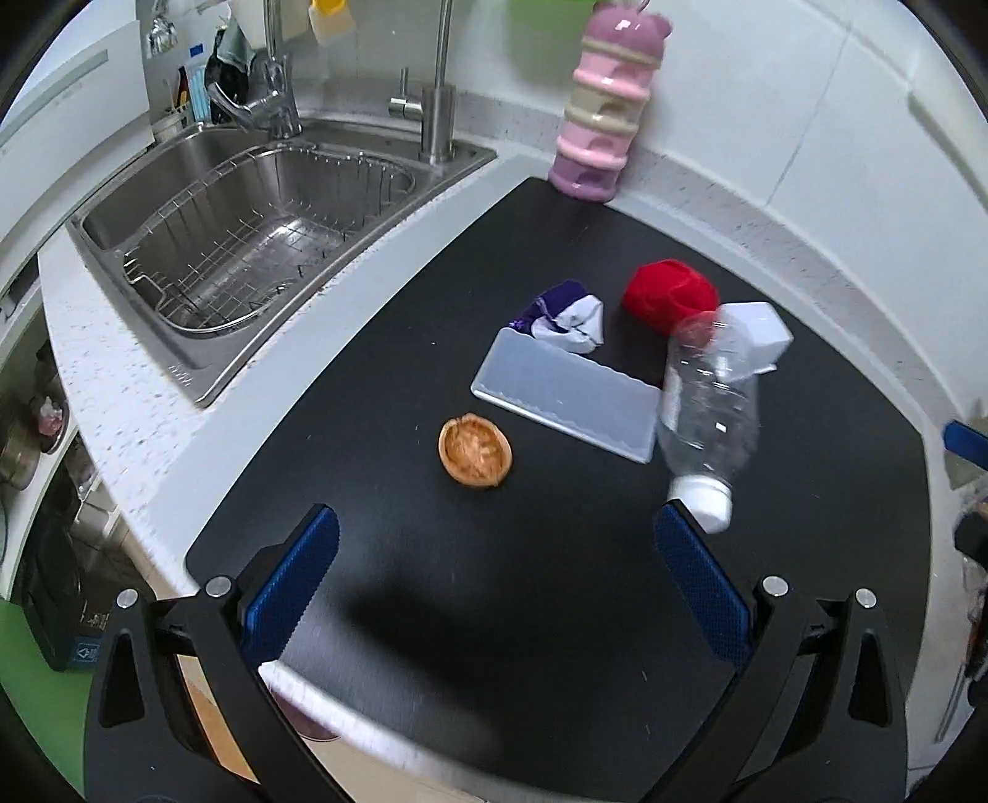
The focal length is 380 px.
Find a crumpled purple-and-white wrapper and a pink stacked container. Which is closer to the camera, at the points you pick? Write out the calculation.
Crumpled purple-and-white wrapper: pixel (569, 315), depth: about 21.3 cm
Pink stacked container: pixel (609, 104), depth: about 25.2 cm
Comparison: 21.3 < 25.2
Answer: crumpled purple-and-white wrapper
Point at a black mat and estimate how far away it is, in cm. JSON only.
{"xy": [468, 624], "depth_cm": 15.4}
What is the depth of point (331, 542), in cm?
10.4
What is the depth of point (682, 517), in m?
0.097
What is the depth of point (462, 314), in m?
0.245
